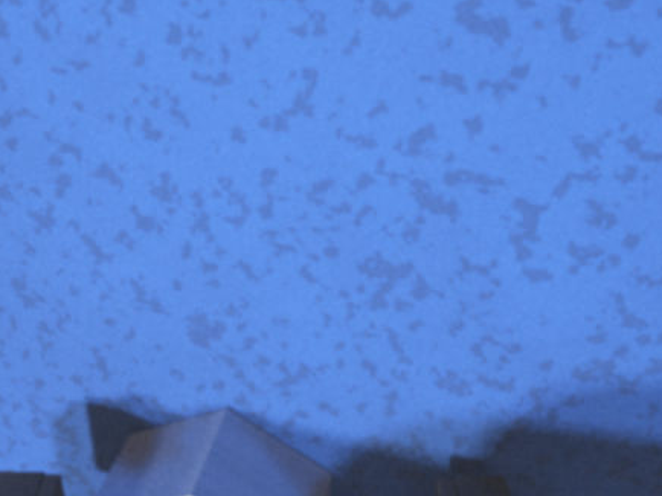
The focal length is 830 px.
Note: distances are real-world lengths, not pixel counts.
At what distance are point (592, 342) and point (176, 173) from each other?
5.6cm

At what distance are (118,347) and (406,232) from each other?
0.05 metres

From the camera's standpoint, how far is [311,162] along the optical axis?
99 mm

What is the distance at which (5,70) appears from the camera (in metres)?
0.10

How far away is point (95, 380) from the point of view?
12.5cm

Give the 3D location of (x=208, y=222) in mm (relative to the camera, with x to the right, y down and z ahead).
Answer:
(-16, -3, 106)

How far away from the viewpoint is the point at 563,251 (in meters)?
0.10

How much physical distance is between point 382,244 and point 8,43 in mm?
52

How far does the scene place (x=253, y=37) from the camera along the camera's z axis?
92 millimetres

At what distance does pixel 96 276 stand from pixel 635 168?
7.0cm

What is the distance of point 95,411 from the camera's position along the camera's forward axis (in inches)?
5.05

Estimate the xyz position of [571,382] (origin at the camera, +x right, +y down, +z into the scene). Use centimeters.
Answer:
(3.0, 1.7, 10.9)

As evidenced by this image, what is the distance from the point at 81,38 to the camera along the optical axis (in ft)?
0.31

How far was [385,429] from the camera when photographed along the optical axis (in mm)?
119

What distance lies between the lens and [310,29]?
0.09 metres

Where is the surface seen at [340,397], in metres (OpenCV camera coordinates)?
(0.001, 0.021, 0.117)
